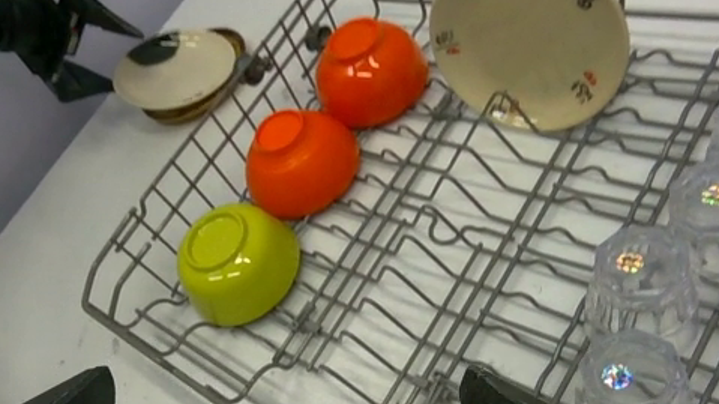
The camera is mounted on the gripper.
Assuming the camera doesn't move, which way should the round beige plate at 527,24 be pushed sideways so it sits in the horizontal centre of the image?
Left

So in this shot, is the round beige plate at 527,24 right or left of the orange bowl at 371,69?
Right

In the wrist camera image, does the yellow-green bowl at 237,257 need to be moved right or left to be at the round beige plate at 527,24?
Right

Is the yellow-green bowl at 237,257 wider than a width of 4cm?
Yes

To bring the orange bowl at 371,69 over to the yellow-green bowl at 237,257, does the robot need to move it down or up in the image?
Down

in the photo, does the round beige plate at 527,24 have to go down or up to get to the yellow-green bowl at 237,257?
Down

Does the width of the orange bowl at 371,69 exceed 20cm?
No

